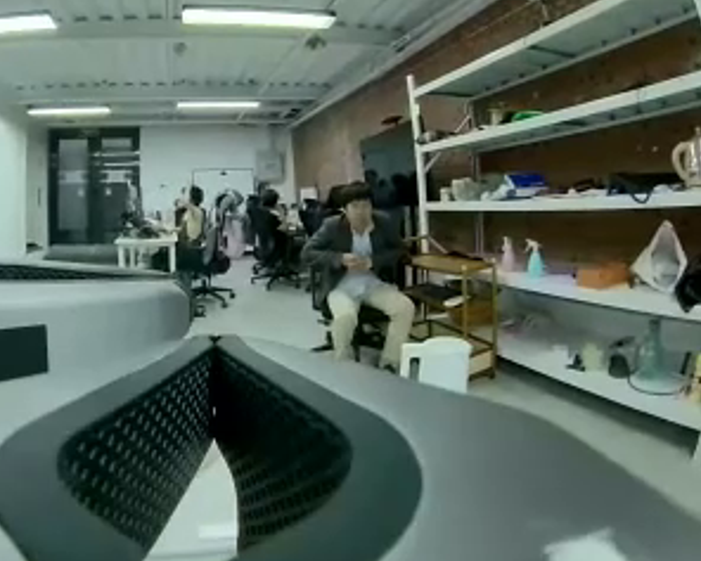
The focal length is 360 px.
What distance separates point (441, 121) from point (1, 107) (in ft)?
17.440

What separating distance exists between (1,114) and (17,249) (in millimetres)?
2028

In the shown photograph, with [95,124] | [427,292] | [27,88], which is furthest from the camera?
[95,124]

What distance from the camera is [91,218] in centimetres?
423.9

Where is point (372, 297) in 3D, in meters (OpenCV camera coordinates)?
(0.134, 0.099, 2.268)

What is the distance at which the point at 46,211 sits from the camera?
407.8 cm

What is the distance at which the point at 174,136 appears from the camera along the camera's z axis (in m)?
4.427

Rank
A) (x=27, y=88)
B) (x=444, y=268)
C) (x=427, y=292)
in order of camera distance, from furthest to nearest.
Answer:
1. (x=27, y=88)
2. (x=427, y=292)
3. (x=444, y=268)

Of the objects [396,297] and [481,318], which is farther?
[481,318]

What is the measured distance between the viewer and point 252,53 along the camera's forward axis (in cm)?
340.8

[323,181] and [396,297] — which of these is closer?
[396,297]

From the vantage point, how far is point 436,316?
9.224 feet

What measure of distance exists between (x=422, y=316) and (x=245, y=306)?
1726mm

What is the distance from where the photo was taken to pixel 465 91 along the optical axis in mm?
2507

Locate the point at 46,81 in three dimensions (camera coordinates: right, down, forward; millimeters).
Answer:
(-3847, -2415, 2991)

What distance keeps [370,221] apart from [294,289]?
89.89 inches

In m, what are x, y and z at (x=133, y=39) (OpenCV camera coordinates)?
(-1.766, -2.022, 2.184)

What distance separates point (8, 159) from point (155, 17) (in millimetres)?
3205

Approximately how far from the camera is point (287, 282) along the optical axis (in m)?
4.590

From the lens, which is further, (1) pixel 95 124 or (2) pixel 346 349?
(1) pixel 95 124

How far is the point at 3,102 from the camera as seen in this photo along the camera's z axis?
277.5cm

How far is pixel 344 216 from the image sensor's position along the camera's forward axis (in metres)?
2.211

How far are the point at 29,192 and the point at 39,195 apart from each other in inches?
6.47
